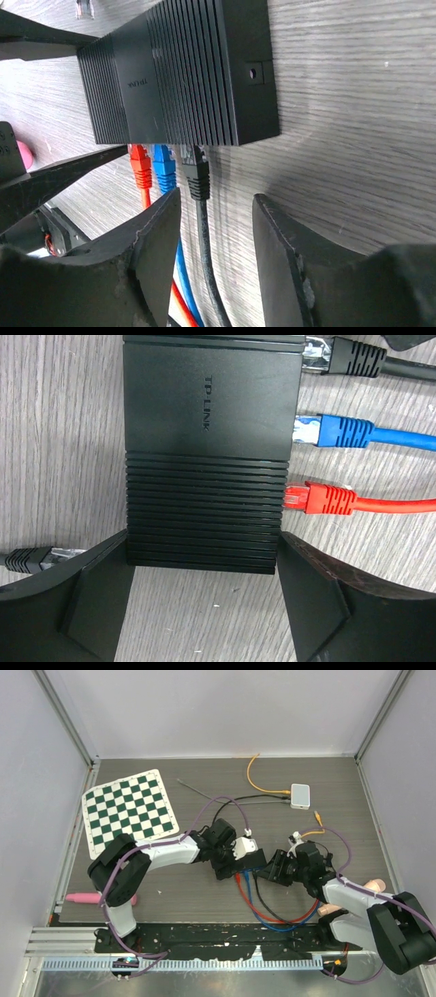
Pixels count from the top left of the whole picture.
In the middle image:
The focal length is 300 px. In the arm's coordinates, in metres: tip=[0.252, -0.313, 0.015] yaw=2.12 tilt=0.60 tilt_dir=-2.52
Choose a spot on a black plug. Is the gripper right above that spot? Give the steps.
Black plug: pixel (351, 359)
Going straight down, the gripper lands at: (204, 535)
Error right in the picture ≈ 0.057 m
Error up in the picture ≈ 0.080 m
Picture right, in the arm's axes = (cos(yaw), sin(yaw)) = (cos(2.12), sin(2.12)) = (-0.522, 0.853)
Picture up, in the arm's axes = (-sin(yaw), cos(yaw)) = (-0.853, -0.522)
Move = error right × picture right + error up × picture up = 0.057 × (-0.522, 0.853) + 0.080 × (-0.853, -0.522) = (-0.098, 0.007) m
Target = tip + move = (0.252, -0.313) + (-0.098, 0.007) = (0.154, -0.306) m
Distance to move = √((-0.098)² + 0.007²) = 0.098 m
Lined up (within 0.02 m)? 0.098 ≥ 0.02, so no
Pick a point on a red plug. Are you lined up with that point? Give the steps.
Red plug: pixel (324, 498)
Going straight down, the gripper lands at: (204, 535)
Error right in the picture ≈ 0.053 m
Error up in the picture ≈ 0.024 m
Picture right, in the arm's axes = (cos(yaw), sin(yaw)) = (cos(2.12), sin(2.12)) = (-0.522, 0.853)
Picture up, in the arm's axes = (-sin(yaw), cos(yaw)) = (-0.853, -0.522)
Move = error right × picture right + error up × picture up = 0.053 × (-0.522, 0.853) + 0.024 × (-0.853, -0.522) = (-0.048, 0.033) m
Target = tip + move = (0.252, -0.313) + (-0.048, 0.033) = (0.204, -0.280) m
Distance to move = √((-0.048)² + 0.033²) = 0.058 m
Lined up (within 0.02 m)? 0.058 ≥ 0.02, so no
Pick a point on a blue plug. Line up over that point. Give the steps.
Blue plug: pixel (338, 430)
Going straight down, the gripper lands at: (204, 535)
Error right in the picture ≈ 0.054 m
Error up in the picture ≈ 0.052 m
Picture right, in the arm's axes = (cos(yaw), sin(yaw)) = (cos(2.12), sin(2.12)) = (-0.522, 0.853)
Picture up, in the arm's axes = (-sin(yaw), cos(yaw)) = (-0.853, -0.522)
Move = error right × picture right + error up × picture up = 0.054 × (-0.522, 0.853) + 0.052 × (-0.853, -0.522) = (-0.073, 0.019) m
Target = tip + move = (0.252, -0.313) + (-0.073, 0.019) = (0.179, -0.294) m
Distance to move = √((-0.073)² + 0.019²) = 0.075 m
Already lined up (within 0.02 m)? 0.075 ≥ 0.02, so no
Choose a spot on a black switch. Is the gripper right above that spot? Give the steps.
Black switch: pixel (208, 450)
Going straight down, the gripper lands at: (204, 535)
Error right in the picture ≈ 0.003 m
Error up in the picture ≈ 0.045 m
Picture right, in the arm's axes = (cos(yaw), sin(yaw)) = (cos(2.12), sin(2.12)) = (-0.522, 0.853)
Picture up, in the arm's axes = (-sin(yaw), cos(yaw)) = (-0.853, -0.522)
Move = error right × picture right + error up × picture up = 0.003 × (-0.522, 0.853) + 0.045 × (-0.853, -0.522) = (-0.040, -0.021) m
Target = tip + move = (0.252, -0.313) + (-0.040, -0.021) = (0.212, -0.334) m
Distance to move = √((-0.040)² + (-0.021)²) = 0.045 m
Lined up (within 0.02 m)? 0.045 ≥ 0.02, so no
